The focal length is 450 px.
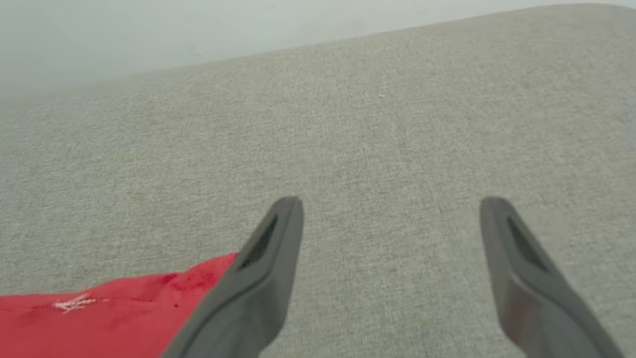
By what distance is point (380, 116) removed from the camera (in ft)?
0.934

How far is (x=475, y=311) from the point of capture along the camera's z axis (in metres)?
0.178

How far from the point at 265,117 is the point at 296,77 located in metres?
0.056

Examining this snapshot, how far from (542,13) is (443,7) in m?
0.187

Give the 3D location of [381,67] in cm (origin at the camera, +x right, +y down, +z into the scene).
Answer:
(4.8, -8.4, 33.7)

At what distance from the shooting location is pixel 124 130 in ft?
1.098

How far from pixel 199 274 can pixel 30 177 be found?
16.7cm

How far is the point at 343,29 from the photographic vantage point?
0.559 meters

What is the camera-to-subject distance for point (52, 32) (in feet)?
1.837

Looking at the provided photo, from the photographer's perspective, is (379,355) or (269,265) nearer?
(269,265)

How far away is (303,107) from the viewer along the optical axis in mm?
312

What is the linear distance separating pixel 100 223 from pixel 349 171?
0.451ft

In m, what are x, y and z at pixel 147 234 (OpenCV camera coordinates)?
(-0.087, 0.029, 0.247)

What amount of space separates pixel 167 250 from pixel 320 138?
0.107 metres

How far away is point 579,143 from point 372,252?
135mm

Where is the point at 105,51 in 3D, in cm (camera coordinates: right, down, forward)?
(-25.0, -15.1, 57.5)

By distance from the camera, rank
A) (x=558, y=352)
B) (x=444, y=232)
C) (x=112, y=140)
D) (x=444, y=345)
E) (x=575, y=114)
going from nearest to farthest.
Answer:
(x=558, y=352), (x=444, y=345), (x=444, y=232), (x=575, y=114), (x=112, y=140)

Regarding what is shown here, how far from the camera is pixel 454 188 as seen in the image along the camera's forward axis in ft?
0.744

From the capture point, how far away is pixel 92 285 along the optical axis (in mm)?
229

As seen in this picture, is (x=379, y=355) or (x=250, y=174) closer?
(x=379, y=355)

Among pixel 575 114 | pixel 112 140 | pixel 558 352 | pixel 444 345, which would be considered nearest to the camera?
pixel 558 352

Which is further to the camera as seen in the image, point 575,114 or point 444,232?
point 575,114

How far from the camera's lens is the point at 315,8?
1.778 feet
